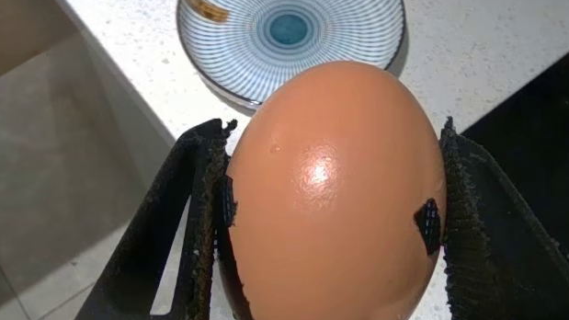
Operator: Does pixel (506, 43) fall at a range of less than 800mm from the camera?
Robot: Yes.
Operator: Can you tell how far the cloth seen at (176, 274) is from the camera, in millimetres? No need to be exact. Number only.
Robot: Not in the image.
